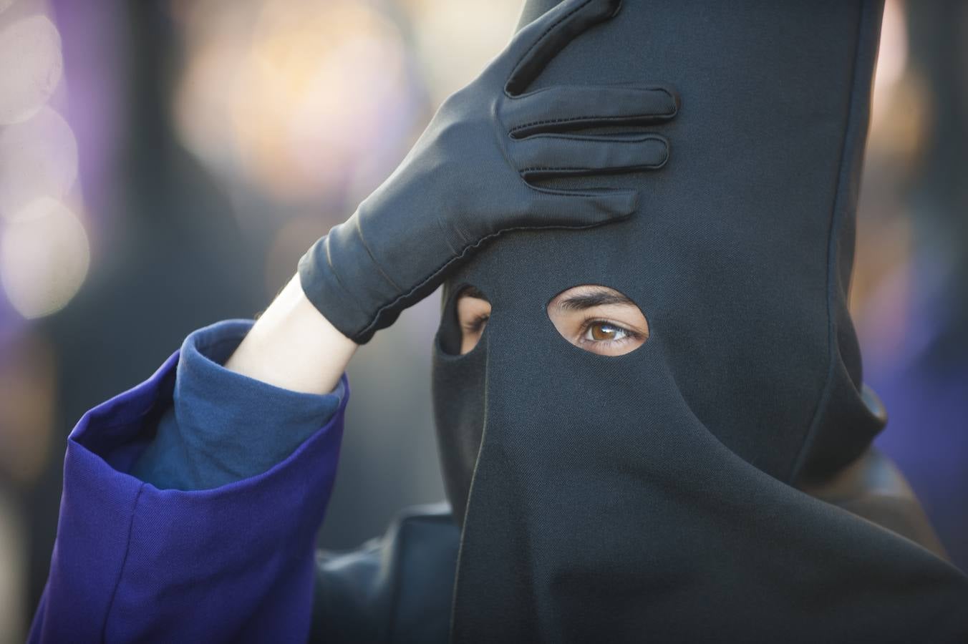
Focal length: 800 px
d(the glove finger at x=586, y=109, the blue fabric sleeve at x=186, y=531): 26.6 cm
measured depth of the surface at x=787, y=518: 36.7 cm
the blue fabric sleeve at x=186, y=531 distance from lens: 36.1 cm
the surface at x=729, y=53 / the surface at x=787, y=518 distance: 22.5 cm
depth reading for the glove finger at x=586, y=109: 36.6 cm
